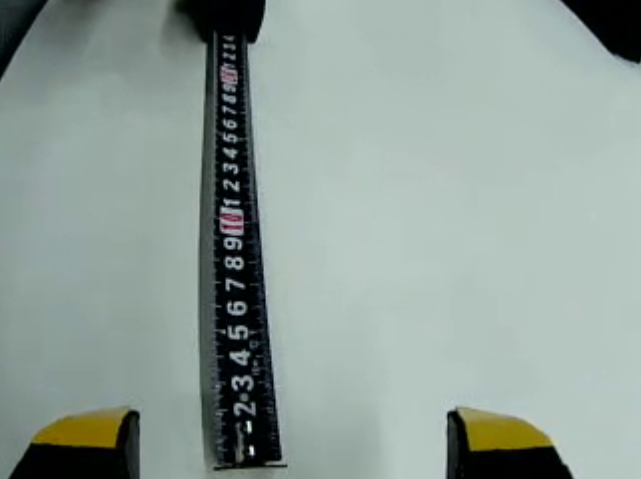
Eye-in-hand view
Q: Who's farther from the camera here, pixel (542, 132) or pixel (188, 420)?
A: Pixel (542, 132) is further away.
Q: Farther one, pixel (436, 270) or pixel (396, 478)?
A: Farther: pixel (436, 270)
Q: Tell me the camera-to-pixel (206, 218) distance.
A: Around 0.181 meters.
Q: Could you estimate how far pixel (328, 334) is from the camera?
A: Its depth is about 0.174 meters.
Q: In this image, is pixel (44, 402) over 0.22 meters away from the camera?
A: No.
